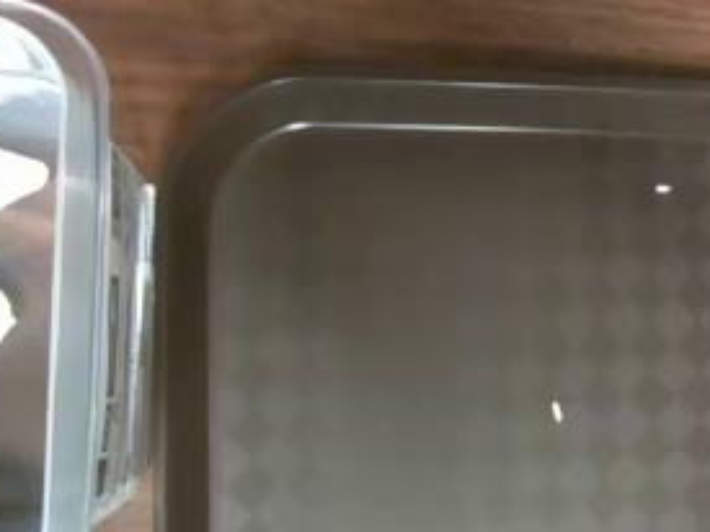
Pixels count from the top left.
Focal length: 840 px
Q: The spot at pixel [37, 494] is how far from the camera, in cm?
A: Estimated at 27.4 cm.
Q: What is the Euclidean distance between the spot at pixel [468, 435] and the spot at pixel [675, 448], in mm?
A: 72 mm or so.
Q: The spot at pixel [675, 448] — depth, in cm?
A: 27.2 cm, roughly.
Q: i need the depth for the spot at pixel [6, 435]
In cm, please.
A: That's 27.7 cm.
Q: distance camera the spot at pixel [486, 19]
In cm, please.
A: About 29.7 cm from the camera.
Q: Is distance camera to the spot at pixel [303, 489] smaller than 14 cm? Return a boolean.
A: false
